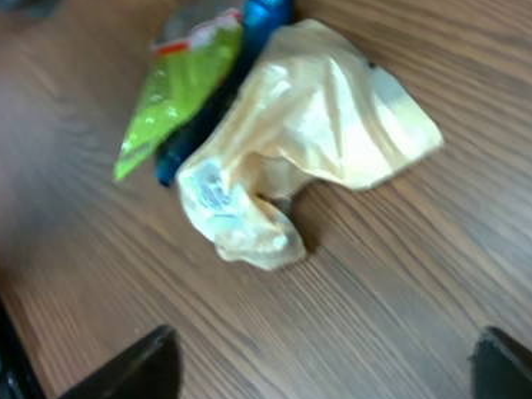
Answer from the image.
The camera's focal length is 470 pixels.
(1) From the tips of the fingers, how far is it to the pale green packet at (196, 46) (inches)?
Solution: Approx. 11.9in
